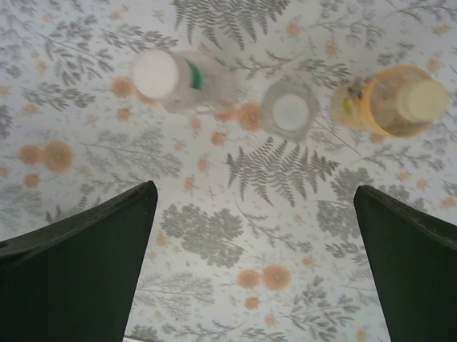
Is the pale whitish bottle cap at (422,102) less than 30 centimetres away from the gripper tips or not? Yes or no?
yes
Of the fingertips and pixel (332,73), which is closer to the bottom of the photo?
the fingertips
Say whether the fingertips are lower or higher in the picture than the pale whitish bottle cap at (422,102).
lower
